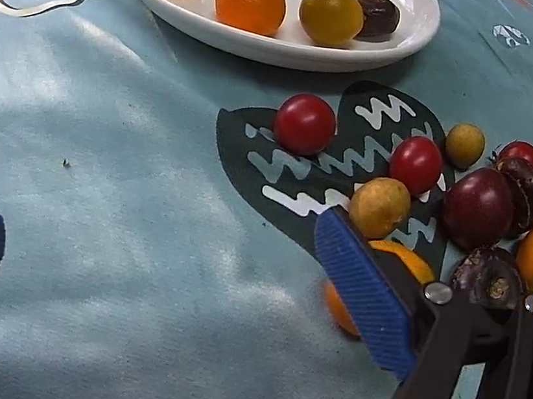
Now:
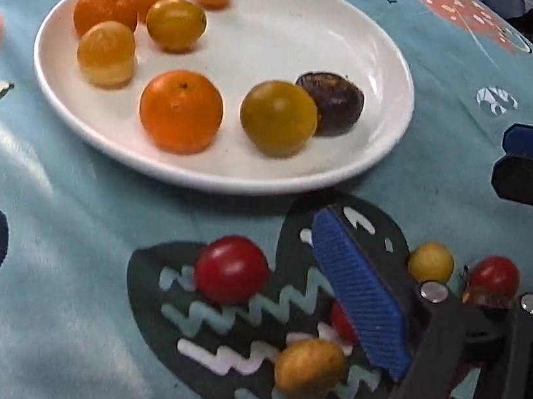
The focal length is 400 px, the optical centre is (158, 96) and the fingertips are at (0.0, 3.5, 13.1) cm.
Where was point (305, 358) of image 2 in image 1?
[378, 188]
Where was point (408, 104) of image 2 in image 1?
[436, 18]
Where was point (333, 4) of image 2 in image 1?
out of view
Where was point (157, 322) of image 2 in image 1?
[244, 169]
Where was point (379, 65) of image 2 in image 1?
out of view
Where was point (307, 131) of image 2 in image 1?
[356, 27]
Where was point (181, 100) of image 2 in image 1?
out of view
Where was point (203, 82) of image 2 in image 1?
out of view
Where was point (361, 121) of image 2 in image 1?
[397, 31]
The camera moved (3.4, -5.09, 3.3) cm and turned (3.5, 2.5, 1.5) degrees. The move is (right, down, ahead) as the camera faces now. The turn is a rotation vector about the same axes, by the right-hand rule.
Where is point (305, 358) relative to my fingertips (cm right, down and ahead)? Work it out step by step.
In image 1: (378, 188)
Lens distortion: too large to triangulate
Depth by eye ~ 11.8 cm
Right of the camera ~ 5.5 cm
Down from the camera ~ 9.8 cm
Offset = (right, down, depth) - fingertips = (5.5, 9.8, 11.8) - (0.0, 3.5, 13.1) = (5.5, 6.3, -1.3) cm
If I closed now, would that point be between the fingertips? no
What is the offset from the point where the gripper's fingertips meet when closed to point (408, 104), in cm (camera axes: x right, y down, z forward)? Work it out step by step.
In image 1: (436, 18)
Lens distortion: too large to triangulate
Depth by eye ~ 20.5 cm
Right of the camera ~ 15.0 cm
Down from the camera ~ 0.5 cm
Offset = (right, down, depth) - fingertips = (15.0, 0.5, 20.5) - (0.0, 3.5, 13.1) = (15.0, -3.0, 7.4) cm
If I closed now, would that point be between the fingertips? no
